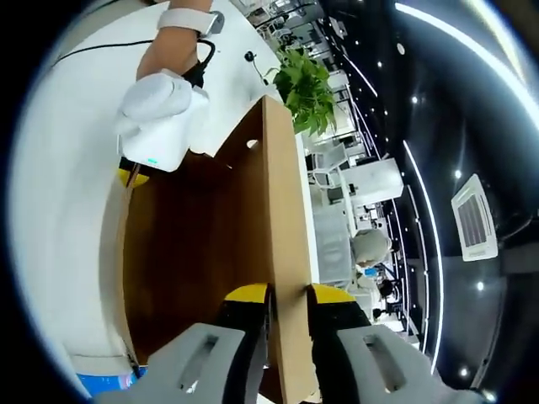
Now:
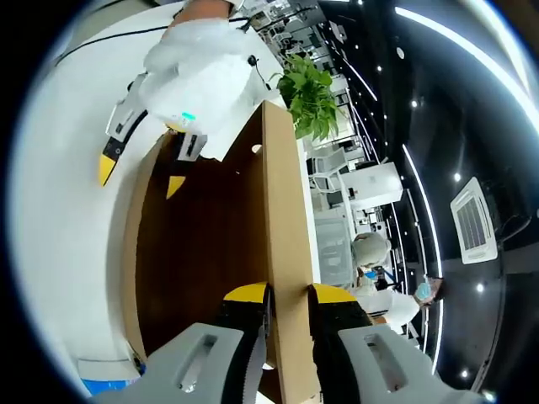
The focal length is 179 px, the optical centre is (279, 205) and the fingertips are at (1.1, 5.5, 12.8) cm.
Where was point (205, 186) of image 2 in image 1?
[196, 182]
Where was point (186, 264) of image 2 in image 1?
[179, 260]
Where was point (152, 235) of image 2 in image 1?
[142, 229]
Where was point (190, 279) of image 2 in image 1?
[183, 275]
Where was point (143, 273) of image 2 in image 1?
[133, 268]
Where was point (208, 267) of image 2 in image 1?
[201, 263]
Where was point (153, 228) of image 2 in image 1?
[143, 222]
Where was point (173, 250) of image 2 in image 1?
[166, 246]
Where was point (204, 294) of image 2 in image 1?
[197, 290]
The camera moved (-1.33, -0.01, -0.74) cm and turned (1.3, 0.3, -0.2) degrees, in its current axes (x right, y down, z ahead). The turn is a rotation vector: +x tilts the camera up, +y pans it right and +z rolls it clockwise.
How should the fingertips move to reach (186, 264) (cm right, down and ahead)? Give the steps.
Same point in image 1: (179, 260)
Lens distortion: too large to triangulate
Estimated depth: about 25.9 cm
Right of the camera: about -15.8 cm
Down from the camera: about 10.1 cm
From the fingertips = (right, down, depth) - fingertips = (-15.8, 10.1, 25.9) - (1.1, 5.5, 12.8) = (-16.9, 4.6, 13.1) cm
Between the fingers? no
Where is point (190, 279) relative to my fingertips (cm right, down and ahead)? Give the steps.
Same point in image 1: (183, 275)
Lens distortion: too large to triangulate
Estimated depth: about 25.3 cm
Right of the camera: about -14.9 cm
Down from the camera: about 12.4 cm
From the fingertips = (right, down, depth) - fingertips = (-14.9, 12.4, 25.3) - (1.1, 5.5, 12.8) = (-16.0, 6.9, 12.5) cm
Between the fingers? no
